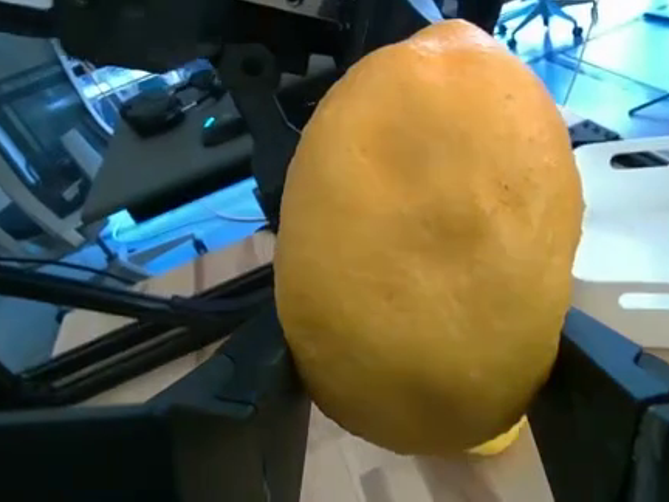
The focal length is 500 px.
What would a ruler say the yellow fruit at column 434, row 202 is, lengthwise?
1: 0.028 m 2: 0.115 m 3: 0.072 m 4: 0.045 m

3

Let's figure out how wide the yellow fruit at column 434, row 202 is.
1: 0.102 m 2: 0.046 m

2

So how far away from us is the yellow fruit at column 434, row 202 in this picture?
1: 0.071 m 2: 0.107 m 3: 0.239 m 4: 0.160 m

1

